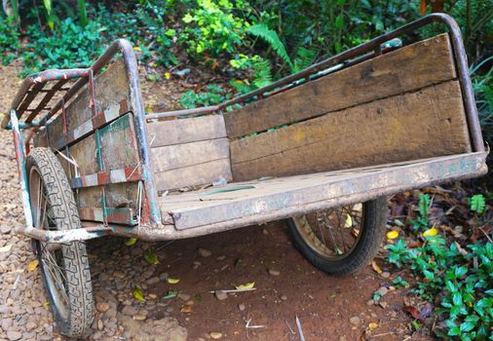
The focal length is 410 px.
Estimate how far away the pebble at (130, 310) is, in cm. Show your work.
Edges: (122, 308), (137, 312)
Physical span ≈ 9.6 cm
Span in the image = sqrt((137 - 122)^2 + (312 - 308)^2) = 16 px
Distance = focal length * physical span / span in the image = 410 * 9.6 / 16 = 246.0 cm
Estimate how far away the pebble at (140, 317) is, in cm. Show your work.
Edges: (132, 317), (146, 317)
Physical span ≈ 8.8 cm
Span in the image = 146 - 132 = 14 px
Distance = focal length * physical span / span in the image = 410 * 8.8 / 14 = 257.7 cm
